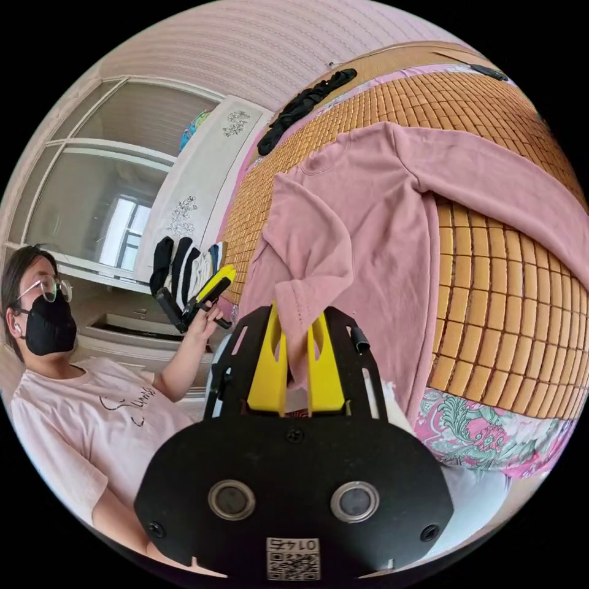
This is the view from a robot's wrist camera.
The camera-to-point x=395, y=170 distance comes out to 19.3 cm.
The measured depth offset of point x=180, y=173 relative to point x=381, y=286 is 60.8 cm.
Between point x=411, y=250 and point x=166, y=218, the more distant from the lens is point x=166, y=218.
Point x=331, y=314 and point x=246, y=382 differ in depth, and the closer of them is point x=246, y=382.
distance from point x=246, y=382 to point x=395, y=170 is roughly 31.8 cm
